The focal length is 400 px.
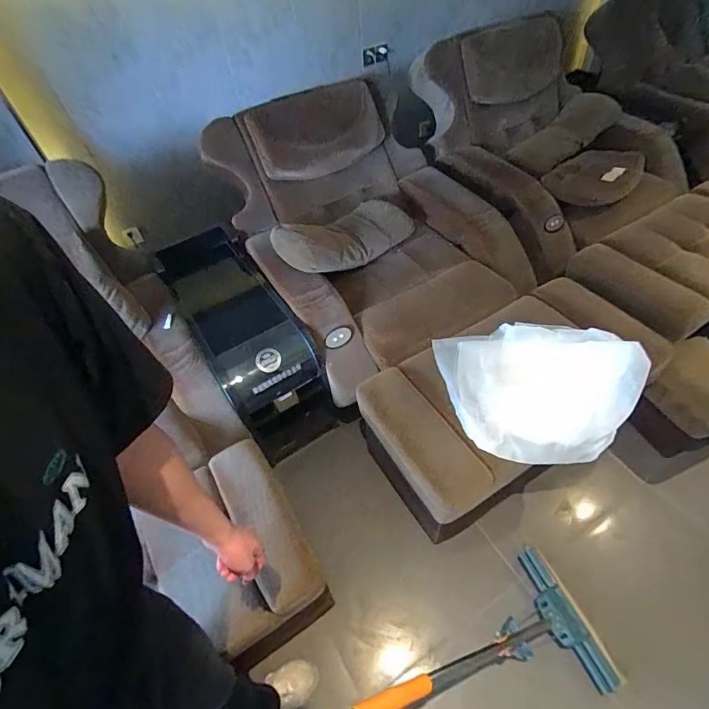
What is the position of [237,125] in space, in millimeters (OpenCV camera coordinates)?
(-453, -889, 1567)

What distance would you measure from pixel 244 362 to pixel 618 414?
3.601ft

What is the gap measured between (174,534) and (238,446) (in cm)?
26.6

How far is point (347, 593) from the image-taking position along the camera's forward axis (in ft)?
4.28

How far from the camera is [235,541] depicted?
2.021 feet

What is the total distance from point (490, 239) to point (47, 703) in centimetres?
164.4

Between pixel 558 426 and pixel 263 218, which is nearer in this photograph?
pixel 558 426

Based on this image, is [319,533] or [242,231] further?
[242,231]

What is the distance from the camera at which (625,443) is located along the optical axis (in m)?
1.47

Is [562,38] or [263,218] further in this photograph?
[562,38]

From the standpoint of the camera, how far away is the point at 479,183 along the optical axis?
5.592ft

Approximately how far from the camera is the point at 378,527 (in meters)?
1.46

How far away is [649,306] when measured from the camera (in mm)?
1441

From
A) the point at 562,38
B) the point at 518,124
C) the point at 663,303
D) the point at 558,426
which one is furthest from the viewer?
the point at 562,38

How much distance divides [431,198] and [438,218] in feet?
0.33

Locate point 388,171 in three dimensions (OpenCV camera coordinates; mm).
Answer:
(148, -797, 1756)

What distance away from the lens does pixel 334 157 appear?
165.3 centimetres

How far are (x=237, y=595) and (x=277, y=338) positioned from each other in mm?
716

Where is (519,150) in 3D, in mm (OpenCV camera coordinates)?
(739, -912, 1808)

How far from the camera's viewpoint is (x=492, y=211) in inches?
63.23

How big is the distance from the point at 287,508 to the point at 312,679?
1.615 feet

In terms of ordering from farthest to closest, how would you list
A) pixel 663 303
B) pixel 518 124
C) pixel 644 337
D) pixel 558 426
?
pixel 518 124, pixel 663 303, pixel 644 337, pixel 558 426

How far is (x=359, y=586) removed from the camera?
4.340 ft
